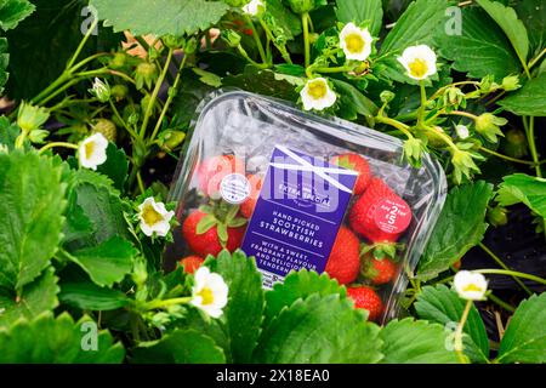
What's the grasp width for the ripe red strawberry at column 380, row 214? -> ~0.041 m
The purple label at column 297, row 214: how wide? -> ~0.057 m
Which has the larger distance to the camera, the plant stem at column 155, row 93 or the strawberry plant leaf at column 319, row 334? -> The plant stem
